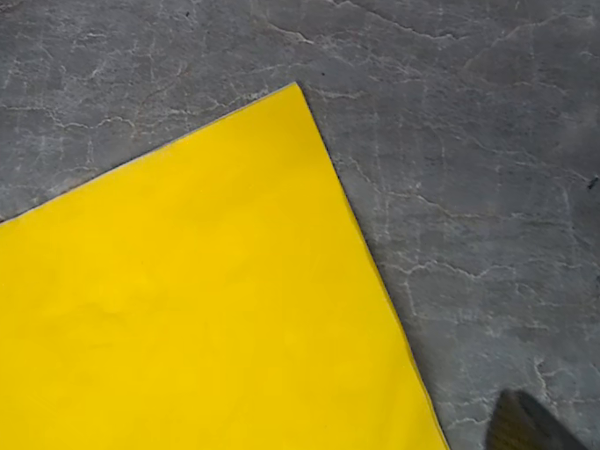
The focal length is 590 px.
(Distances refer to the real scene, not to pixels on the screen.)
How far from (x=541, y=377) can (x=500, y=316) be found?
25 millimetres

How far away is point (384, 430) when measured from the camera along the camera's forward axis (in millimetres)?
266

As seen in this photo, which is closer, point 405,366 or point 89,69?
point 405,366

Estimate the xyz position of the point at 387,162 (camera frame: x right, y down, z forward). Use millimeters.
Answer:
(38, -28, 274)

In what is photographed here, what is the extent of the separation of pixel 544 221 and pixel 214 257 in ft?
0.47

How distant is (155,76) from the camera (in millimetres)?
283

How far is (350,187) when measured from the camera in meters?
0.27

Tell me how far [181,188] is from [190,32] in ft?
0.24

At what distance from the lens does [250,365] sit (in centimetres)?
27.2

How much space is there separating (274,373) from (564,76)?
17.5 cm

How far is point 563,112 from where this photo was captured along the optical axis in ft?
0.89

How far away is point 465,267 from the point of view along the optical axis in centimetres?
27.0

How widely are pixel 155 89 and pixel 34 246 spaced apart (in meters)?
0.09

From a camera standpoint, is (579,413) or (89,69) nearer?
(579,413)

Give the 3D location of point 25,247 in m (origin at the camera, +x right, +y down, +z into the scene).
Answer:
(-0.133, 0.009, 0.282)

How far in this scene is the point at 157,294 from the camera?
0.28 m

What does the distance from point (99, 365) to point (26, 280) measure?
0.168 ft

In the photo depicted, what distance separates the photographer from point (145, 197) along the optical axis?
279 millimetres

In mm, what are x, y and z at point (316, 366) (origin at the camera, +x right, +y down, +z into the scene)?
(5, 52, 269)

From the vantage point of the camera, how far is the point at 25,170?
28.6 centimetres
